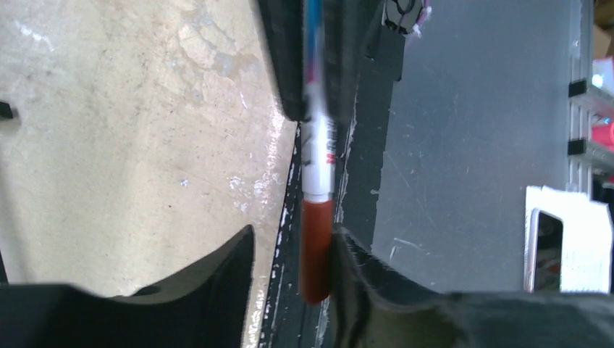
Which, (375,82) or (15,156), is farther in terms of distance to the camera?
(375,82)

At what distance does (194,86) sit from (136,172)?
0.308 feet

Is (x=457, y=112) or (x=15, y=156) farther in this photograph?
(x=457, y=112)

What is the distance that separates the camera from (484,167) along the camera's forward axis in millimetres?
450

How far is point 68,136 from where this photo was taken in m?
0.245

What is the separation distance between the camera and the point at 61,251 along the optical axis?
0.237 m

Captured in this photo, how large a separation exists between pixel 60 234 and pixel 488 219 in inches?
19.44

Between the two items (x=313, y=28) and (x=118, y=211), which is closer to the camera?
(x=313, y=28)

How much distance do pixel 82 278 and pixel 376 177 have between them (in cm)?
29.4

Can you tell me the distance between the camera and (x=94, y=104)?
255mm

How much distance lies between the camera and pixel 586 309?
33 mm

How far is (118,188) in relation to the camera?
25.7cm

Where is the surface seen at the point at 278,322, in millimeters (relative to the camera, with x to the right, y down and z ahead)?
(-33, 142, 303)

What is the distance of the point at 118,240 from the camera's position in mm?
254

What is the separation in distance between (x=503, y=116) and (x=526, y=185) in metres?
0.116

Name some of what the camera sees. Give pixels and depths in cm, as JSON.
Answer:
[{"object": "red cap", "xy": [316, 254], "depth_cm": 11.7}]

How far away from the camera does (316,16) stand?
91mm

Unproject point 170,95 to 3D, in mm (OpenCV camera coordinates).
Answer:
(-129, -74, 281)
